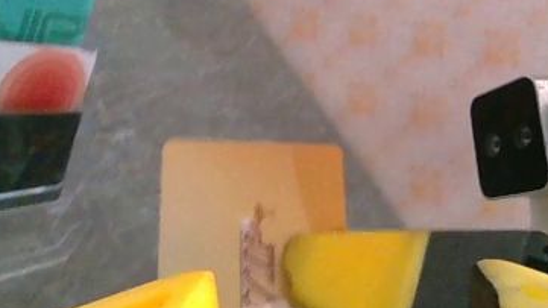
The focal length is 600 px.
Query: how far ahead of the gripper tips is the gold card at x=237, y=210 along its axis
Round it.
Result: Roughly 6 centimetres.
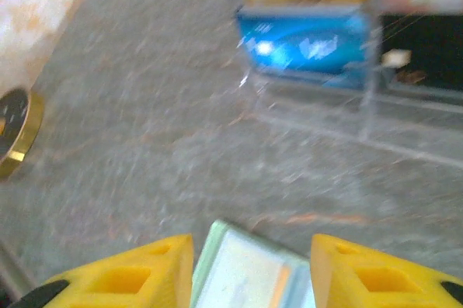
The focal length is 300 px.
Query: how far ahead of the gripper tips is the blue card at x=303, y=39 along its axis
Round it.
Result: Roughly 14 centimetres.
